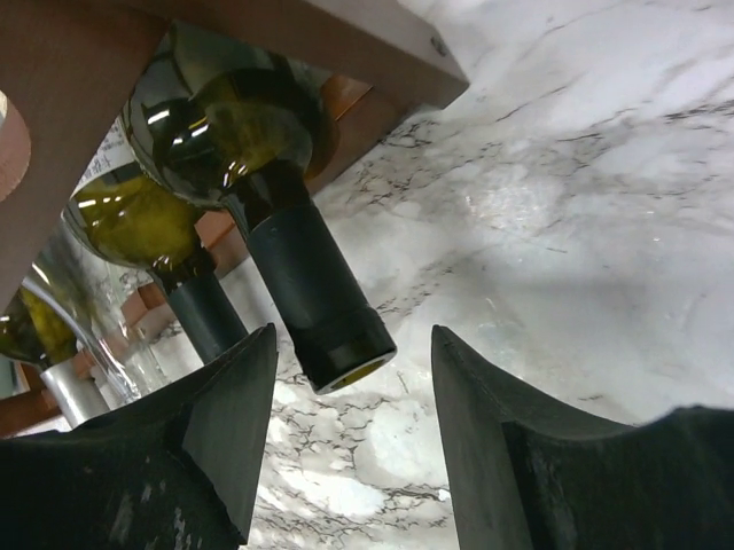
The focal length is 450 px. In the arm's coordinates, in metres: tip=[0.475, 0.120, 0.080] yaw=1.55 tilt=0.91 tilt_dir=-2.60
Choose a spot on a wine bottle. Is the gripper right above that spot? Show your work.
Wine bottle: at (225, 119)
Going straight down, the gripper lands at: (352, 337)
Offset right in the image: about -0.034 m
Offset up in the image: about 0.071 m
Image right, in the arm's axes = (cos(yaw), sin(yaw)) = (cos(1.55), sin(1.55)) = (0.021, 1.000)
Image up, in the arm's axes = (-sin(yaw), cos(yaw)) = (-1.000, 0.021)
Move = offset right * image right + offset up * image up = -0.034 * (0.021, 1.000) + 0.071 * (-1.000, 0.021) = (-0.072, -0.033) m
New position = tip + move = (0.475, 0.120) + (-0.072, -0.033) = (0.403, 0.087) m
Length of the move = sqrt((-0.072)^2 + (-0.033)^2) = 0.079 m
Lined up (within 0.02 m)? 0.079 >= 0.02, so no
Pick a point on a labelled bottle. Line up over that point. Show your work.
Labelled bottle: at (37, 338)
Going straight down, the gripper lands at: (352, 337)
Offset right in the image: about -0.310 m
Offset up in the image: about -0.048 m
Image right, in the arm's axes = (cos(yaw), sin(yaw)) = (cos(1.55), sin(1.55)) = (0.021, 1.000)
Image up, in the arm's axes = (-sin(yaw), cos(yaw)) = (-1.000, 0.021)
Move = offset right * image right + offset up * image up = -0.310 * (0.021, 1.000) + (-0.048) * (-1.000, 0.021) = (0.041, -0.311) m
New position = tip + move = (0.475, 0.120) + (0.041, -0.311) = (0.516, -0.191) m
Length of the move = sqrt(0.041^2 + (-0.311)^2) = 0.314 m
Lined up before moving (within 0.02 m)? 0.314 >= 0.02, so no
